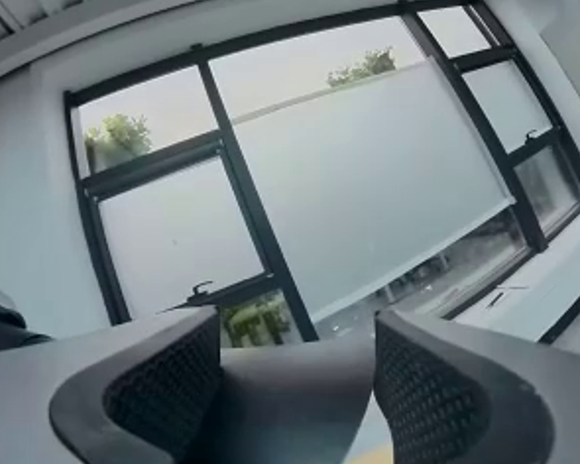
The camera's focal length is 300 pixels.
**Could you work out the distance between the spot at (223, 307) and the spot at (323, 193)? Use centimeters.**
83 cm

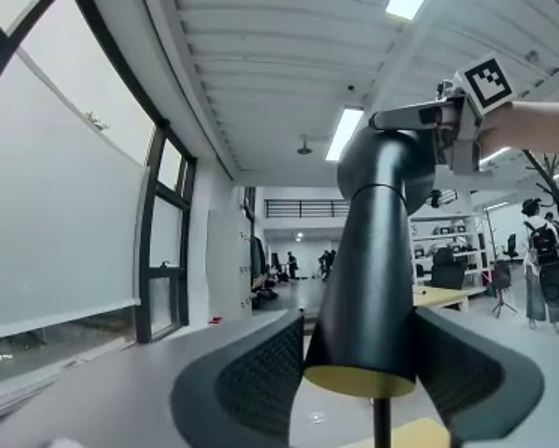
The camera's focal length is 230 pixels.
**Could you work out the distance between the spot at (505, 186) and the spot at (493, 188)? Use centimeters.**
37 cm

